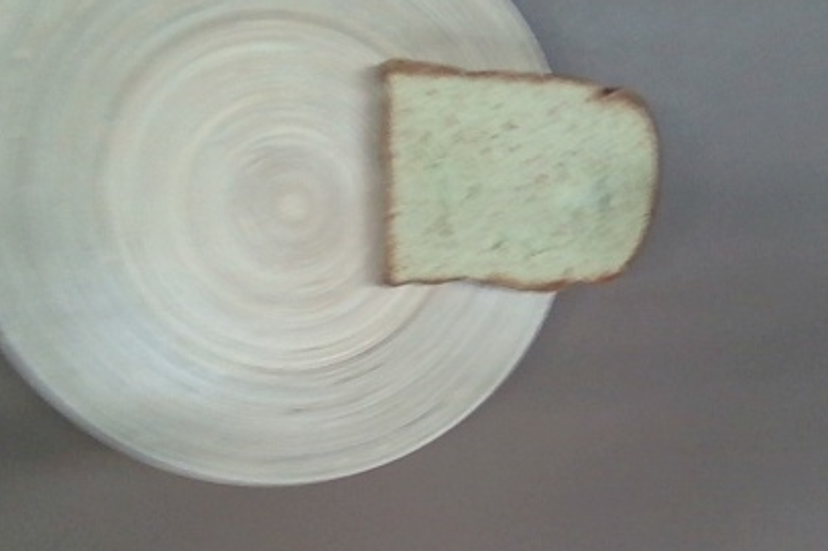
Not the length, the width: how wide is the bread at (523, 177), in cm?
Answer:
14.1
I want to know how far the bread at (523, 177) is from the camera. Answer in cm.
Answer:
40.9
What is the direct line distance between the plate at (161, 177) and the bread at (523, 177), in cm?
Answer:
18.6
